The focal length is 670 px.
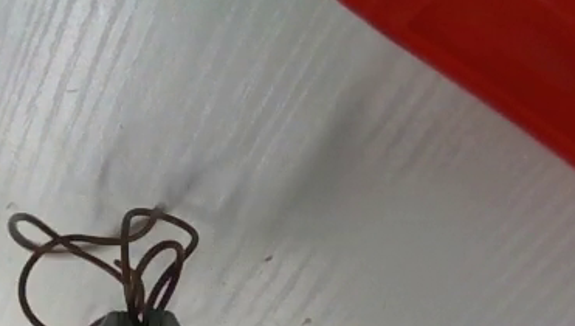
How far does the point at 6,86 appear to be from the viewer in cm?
16.3

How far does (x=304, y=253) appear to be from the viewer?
17.5 centimetres

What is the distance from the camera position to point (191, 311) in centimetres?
18.1

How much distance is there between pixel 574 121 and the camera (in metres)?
0.13

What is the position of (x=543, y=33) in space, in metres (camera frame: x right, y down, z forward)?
(0.038, -0.019, 0.115)

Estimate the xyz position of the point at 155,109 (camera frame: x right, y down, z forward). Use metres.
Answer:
(-0.033, -0.013, 0.165)

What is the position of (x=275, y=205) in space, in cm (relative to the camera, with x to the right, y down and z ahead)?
(-0.4, 1.1, 17.2)

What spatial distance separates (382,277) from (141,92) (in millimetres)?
76

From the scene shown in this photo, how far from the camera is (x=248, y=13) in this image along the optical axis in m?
0.16

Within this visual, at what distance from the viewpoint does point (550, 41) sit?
11.6cm

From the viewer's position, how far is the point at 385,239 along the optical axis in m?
0.17

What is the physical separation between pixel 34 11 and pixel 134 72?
28 mm

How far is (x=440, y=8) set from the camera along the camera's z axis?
0.12m

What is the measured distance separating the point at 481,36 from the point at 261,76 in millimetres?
56

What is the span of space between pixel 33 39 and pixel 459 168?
10.6 centimetres

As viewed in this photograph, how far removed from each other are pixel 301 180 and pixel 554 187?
0.06 m

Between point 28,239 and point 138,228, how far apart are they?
3.2cm

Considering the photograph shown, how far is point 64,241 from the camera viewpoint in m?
0.17
